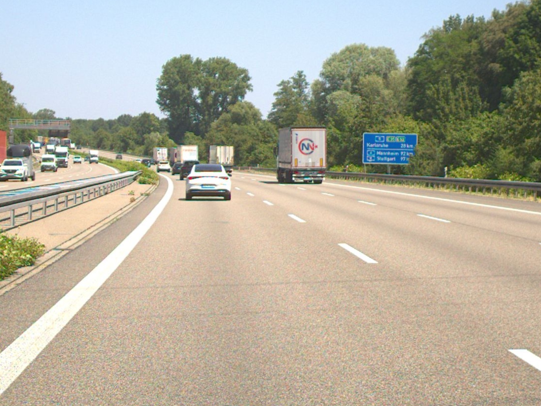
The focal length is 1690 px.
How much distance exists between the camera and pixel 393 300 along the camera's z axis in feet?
60.5

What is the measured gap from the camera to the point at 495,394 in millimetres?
11137

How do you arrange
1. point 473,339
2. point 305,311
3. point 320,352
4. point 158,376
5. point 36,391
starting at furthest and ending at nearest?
point 305,311, point 473,339, point 320,352, point 158,376, point 36,391

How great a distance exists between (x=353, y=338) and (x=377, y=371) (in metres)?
2.11

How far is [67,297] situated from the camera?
731 inches

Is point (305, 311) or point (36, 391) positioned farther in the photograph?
point (305, 311)

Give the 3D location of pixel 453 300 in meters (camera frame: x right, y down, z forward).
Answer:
(1.98, 1.05, 18.38)

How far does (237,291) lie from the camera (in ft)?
64.7

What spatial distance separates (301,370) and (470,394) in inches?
66.7

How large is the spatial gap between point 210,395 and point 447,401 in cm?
153

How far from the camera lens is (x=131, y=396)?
1090cm

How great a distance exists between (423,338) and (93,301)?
4682mm

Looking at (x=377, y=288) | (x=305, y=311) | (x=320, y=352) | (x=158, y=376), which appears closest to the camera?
(x=158, y=376)

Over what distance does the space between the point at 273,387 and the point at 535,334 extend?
420 cm

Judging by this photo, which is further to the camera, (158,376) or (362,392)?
(158,376)

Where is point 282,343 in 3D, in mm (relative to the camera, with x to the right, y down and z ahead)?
(103, 1169, 14242)

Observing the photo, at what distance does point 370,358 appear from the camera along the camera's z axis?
513 inches

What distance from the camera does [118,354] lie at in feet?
43.6

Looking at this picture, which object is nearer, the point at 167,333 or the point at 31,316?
the point at 167,333

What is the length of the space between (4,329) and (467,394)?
5424mm

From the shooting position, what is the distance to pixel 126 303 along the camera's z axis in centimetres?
1784

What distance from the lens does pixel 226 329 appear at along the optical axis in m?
15.1

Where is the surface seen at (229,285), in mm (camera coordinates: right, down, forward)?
(-490, 996, 20534)
